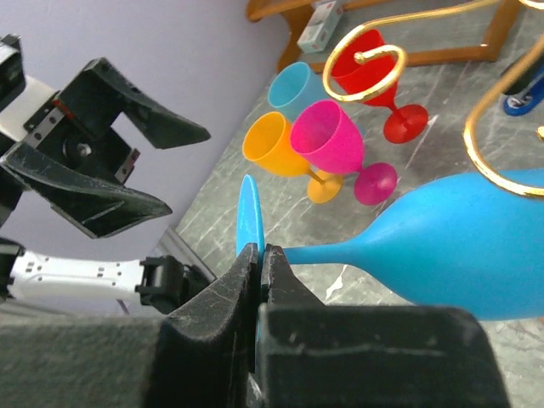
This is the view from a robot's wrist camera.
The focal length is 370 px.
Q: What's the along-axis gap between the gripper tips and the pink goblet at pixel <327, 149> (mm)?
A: 262
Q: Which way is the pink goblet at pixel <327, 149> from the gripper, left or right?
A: right
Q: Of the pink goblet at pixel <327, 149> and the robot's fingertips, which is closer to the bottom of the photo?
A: the robot's fingertips
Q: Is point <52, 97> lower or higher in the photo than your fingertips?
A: higher
